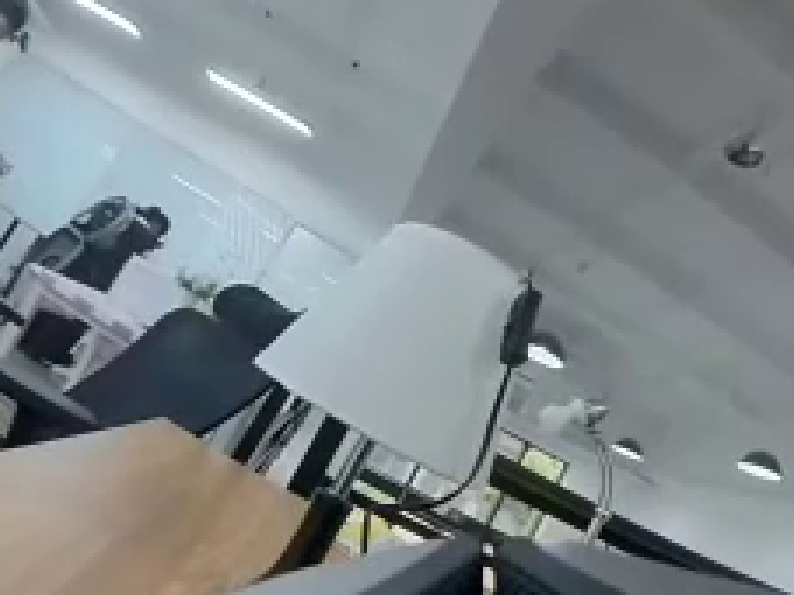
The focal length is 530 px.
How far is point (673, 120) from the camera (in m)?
3.352
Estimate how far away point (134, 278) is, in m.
2.266
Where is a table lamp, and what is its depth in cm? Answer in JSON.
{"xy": [410, 365], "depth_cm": 36.9}
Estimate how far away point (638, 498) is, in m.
6.098
